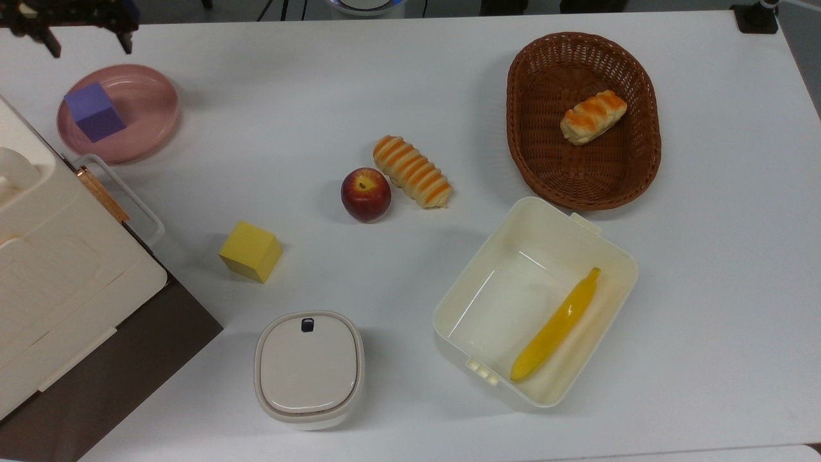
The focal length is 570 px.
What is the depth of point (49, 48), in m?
0.74
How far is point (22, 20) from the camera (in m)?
0.72
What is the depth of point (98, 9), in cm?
72.3
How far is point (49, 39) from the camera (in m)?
0.74
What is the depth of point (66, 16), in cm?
69.9
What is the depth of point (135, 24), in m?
0.73
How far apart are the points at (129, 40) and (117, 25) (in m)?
0.03
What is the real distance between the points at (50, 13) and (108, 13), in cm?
6.4
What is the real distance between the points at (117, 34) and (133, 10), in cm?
3.8
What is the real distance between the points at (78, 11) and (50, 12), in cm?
3.0
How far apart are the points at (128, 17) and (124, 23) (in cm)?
1.4
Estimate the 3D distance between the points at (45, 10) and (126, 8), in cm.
8.8
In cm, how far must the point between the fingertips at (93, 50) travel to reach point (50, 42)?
4.9
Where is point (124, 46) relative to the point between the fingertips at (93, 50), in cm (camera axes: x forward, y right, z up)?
-1.4, 4.8, 0.1
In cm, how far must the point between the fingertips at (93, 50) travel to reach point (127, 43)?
5.3
